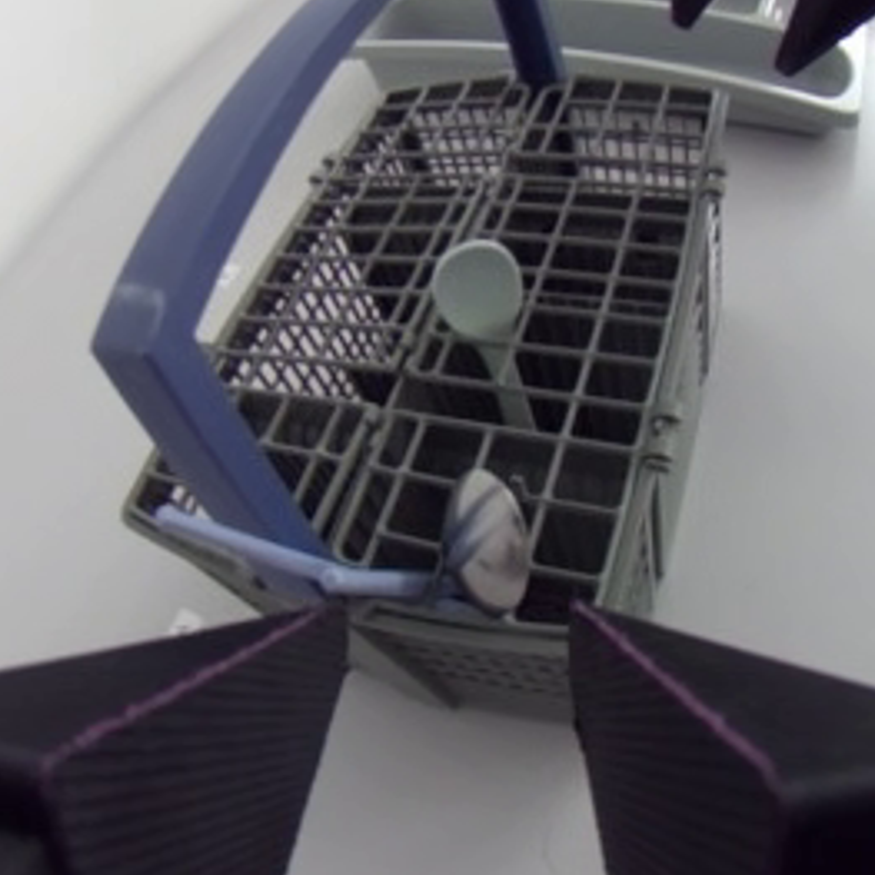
Need the metal spoon near x=487, y=530's length. Measure in cm. Answer: Roughly 3.0 centimetres at its longest.
Planning a pinch grasp on the metal spoon near x=487, y=530: how wide is it, in cm? Answer: Maybe 1.9 centimetres.
From the camera, how far is the metal spoon near x=487, y=530, in cm? Answer: Estimated at 15.6 centimetres.
Give me the range from the camera to the pale green spoon near x=477, y=287. Measure in cm. Answer: Close to 20.2 centimetres.
